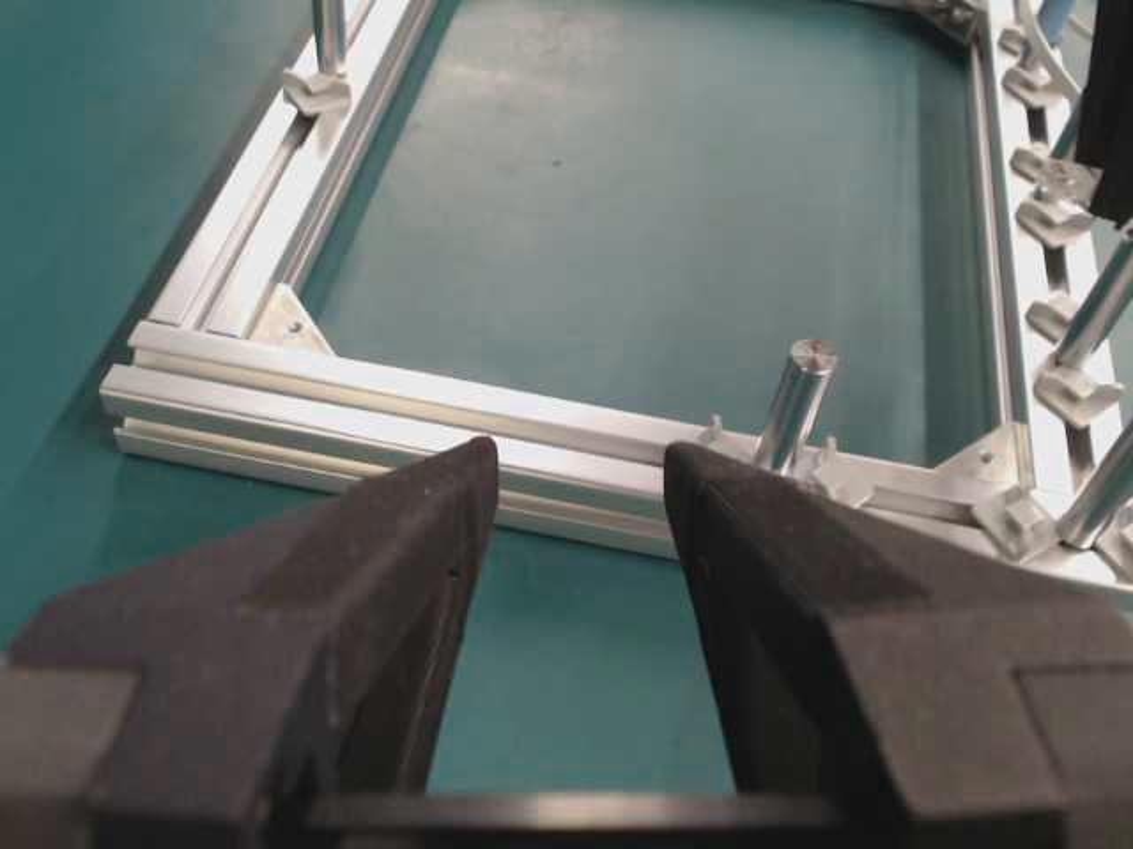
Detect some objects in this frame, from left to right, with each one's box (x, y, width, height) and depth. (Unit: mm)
1. silver aluminum frame: [101, 0, 1032, 598], 344 mm
2. silver metal bracket: [250, 285, 85, 71], 368 mm
3. silver metal bracket: [281, 69, 71, 48], 419 mm
4. silver metal bracket: [696, 414, 58, 49], 338 mm
5. silver metal rod: [754, 340, 83, 134], 291 mm
6. silver metal bracket: [802, 437, 73, 71], 331 mm
7. silver metal bracket: [933, 423, 101, 65], 356 mm
8. silver metal bracket: [972, 486, 88, 78], 325 mm
9. silver metal bracket: [998, 25, 29, 32], 483 mm
10. silver metal bracket: [1004, 64, 60, 46], 464 mm
11. silver metal bracket: [1011, 143, 90, 66], 411 mm
12. silver metal bracket: [1016, 196, 78, 53], 410 mm
13. silver metal bracket: [1025, 292, 55, 53], 385 mm
14. silver metal bracket: [1034, 357, 90, 73], 360 mm
15. silver metal rod: [1055, 239, 78, 129], 354 mm
16. silver metal rod: [1057, 423, 76, 127], 306 mm
17. silver metal bracket: [1094, 504, 39, 76], 322 mm

